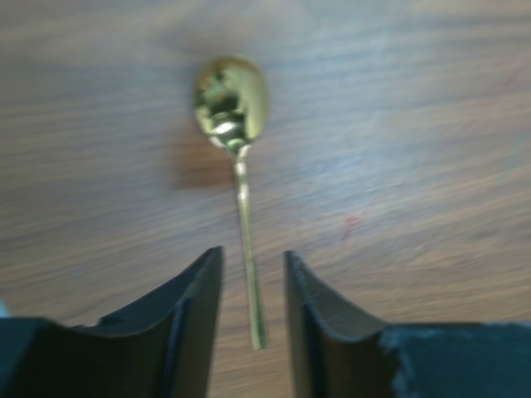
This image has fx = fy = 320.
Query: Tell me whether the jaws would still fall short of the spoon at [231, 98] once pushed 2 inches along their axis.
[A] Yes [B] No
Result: A
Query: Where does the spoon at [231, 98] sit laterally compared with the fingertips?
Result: left: 0.4 inches
